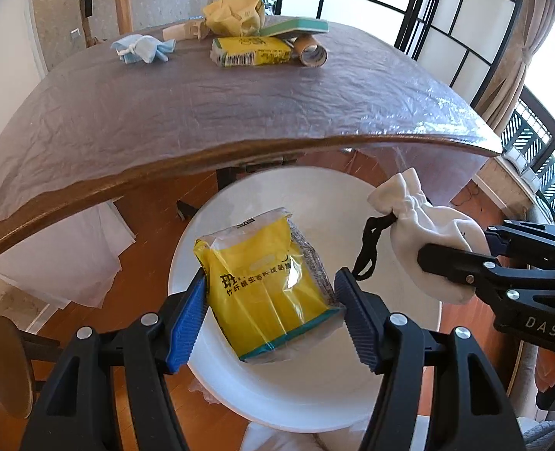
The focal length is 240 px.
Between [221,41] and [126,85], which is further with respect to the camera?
[221,41]

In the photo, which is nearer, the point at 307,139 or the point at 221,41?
the point at 307,139

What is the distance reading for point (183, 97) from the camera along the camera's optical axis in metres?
0.150

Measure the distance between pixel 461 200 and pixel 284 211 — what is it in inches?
67.89

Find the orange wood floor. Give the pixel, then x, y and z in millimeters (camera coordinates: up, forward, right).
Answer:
[146, 257], at (-151, 959, -592)

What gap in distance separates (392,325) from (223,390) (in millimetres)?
140

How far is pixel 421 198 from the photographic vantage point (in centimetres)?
13.7

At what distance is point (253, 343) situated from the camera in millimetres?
88

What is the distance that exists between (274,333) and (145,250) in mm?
1075

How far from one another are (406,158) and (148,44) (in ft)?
1.647

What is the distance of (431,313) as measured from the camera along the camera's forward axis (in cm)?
20.3

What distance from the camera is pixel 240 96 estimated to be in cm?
15.5

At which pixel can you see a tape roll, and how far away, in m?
[311,53], 0.188 m

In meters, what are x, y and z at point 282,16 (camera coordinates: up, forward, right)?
(0.441, 0.357, 0.014)

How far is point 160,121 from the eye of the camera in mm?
133

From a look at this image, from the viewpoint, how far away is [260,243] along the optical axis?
113 mm

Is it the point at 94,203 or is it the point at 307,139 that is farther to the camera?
the point at 307,139

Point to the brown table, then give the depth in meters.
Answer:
(235,118), 0.140 meters

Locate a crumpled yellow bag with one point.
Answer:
(233, 12)

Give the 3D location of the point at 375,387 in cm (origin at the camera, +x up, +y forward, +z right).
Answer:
(-16.8, 18.9, 10.2)

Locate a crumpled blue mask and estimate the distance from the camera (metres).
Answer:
(145, 49), 0.158 metres

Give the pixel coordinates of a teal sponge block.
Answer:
(294, 28)

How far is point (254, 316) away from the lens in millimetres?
94
